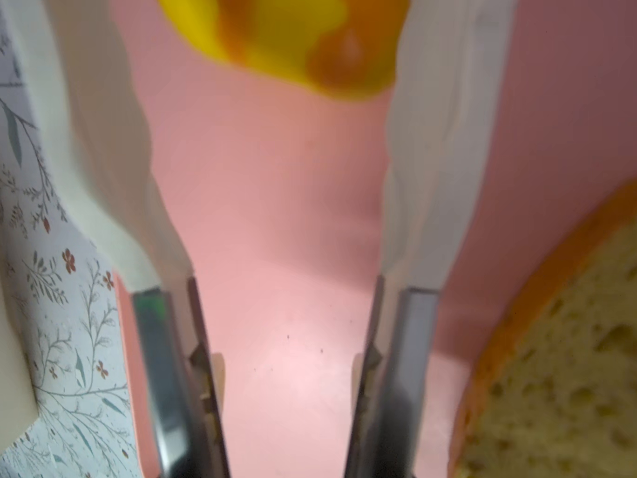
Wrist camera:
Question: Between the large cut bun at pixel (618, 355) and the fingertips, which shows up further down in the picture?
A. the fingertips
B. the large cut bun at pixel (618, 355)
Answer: A.

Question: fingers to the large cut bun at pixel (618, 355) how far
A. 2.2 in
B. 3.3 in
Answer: B.

